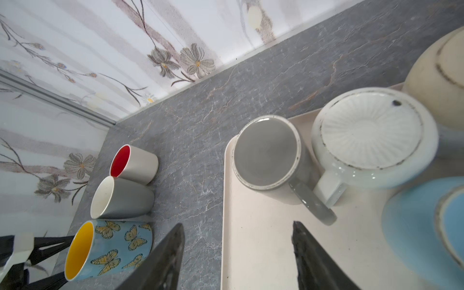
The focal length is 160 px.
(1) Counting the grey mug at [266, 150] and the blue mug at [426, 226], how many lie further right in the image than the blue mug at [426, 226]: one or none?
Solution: none
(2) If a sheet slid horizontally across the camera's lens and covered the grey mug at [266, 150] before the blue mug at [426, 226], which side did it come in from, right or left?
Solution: left
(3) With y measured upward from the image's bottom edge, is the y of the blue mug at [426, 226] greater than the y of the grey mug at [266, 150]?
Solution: no
